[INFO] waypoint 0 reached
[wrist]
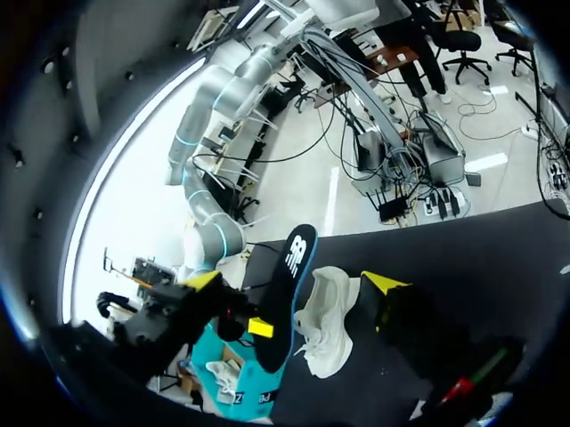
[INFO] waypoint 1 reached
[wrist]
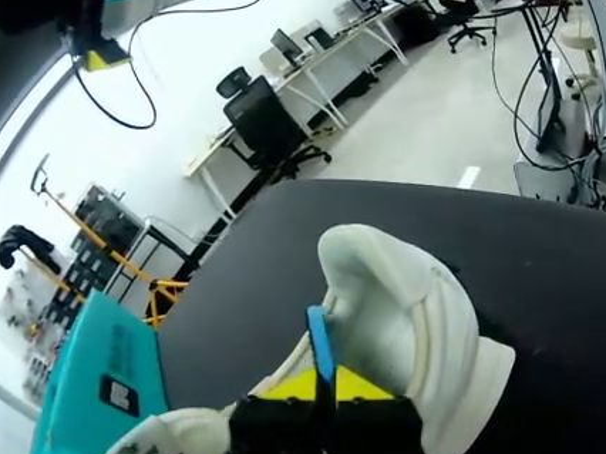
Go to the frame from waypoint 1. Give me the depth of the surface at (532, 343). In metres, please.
The distance from the camera to the surface at (532, 343) is 0.13 m.
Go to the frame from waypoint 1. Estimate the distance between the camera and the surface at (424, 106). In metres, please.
The surface at (424, 106) lies at roughly 2.24 m from the camera.
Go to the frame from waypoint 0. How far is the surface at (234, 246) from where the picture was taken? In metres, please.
Measured from the camera, the surface at (234, 246) is 0.49 m away.
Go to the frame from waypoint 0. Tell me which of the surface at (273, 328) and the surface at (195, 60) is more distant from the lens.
Of the surface at (273, 328) and the surface at (195, 60), the camera is farther from the surface at (195, 60).
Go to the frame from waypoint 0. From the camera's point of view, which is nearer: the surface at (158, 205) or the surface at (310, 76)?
Depth-wise, of the surface at (158, 205) and the surface at (310, 76), the nearer is the surface at (158, 205).
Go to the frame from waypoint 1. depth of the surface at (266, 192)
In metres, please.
The depth at the surface at (266, 192) is 0.61 m.
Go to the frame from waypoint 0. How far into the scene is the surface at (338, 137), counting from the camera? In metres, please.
Along the camera's viewing axis, the surface at (338, 137) is 2.14 m out.
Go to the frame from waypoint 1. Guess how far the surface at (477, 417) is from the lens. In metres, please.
The distance between the lens and the surface at (477, 417) is 0.09 m.
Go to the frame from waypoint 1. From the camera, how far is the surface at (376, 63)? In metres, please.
The surface at (376, 63) is at a depth of 3.79 m.
